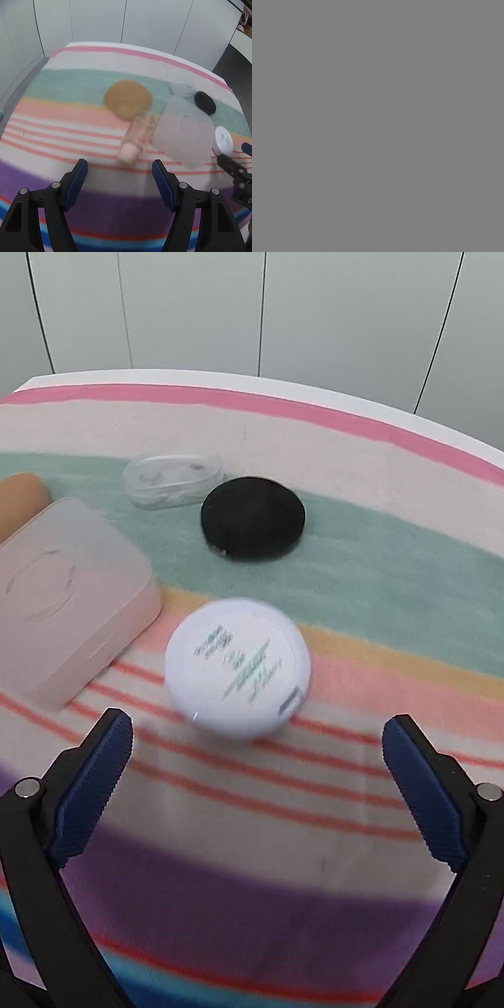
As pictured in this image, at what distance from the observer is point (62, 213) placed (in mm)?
46

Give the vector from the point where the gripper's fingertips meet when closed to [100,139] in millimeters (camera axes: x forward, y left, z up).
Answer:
(8, 23, 25)

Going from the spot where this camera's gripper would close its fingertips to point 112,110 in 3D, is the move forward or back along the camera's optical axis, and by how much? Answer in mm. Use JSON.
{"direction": "forward", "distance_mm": 24}

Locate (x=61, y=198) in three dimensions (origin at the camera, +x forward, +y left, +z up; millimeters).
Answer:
(58, 41, -46)

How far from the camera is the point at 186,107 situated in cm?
14.9

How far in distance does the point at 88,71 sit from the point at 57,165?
16.8 centimetres

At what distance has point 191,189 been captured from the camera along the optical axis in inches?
2.62

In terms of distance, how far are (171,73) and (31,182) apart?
1.018 ft

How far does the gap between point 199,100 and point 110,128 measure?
172 millimetres

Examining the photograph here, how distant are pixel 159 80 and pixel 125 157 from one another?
0.530 feet

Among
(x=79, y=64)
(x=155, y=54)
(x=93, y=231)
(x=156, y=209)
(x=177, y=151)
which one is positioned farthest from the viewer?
(x=155, y=54)

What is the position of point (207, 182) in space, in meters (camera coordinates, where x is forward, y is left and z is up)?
(0.126, -0.117, -0.077)

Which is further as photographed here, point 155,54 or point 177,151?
point 155,54

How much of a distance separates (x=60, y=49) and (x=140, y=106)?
0.28 m

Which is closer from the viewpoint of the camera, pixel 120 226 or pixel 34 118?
pixel 120 226

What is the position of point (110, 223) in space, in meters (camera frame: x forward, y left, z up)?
(0.092, 0.014, -0.101)

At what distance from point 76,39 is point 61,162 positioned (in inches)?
46.89

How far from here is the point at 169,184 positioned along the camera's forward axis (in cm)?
7.4

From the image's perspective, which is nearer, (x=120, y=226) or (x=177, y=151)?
(x=120, y=226)

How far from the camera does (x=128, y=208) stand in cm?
10.3

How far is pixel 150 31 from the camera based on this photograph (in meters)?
0.72

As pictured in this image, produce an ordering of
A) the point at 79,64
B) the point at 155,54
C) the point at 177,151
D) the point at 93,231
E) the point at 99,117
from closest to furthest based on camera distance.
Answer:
the point at 93,231, the point at 177,151, the point at 99,117, the point at 79,64, the point at 155,54

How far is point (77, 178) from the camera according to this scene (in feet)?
0.27

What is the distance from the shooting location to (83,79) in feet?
0.60

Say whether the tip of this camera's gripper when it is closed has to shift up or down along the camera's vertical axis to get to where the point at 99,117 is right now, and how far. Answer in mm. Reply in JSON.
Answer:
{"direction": "up", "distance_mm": 51}

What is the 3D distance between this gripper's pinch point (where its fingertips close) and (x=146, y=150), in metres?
0.03

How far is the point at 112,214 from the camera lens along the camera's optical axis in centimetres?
9.8
